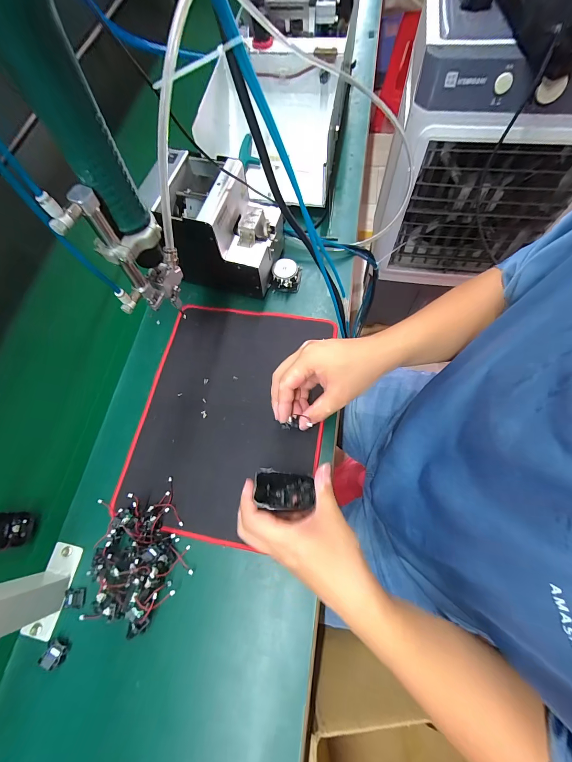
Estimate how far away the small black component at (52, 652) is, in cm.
34.7
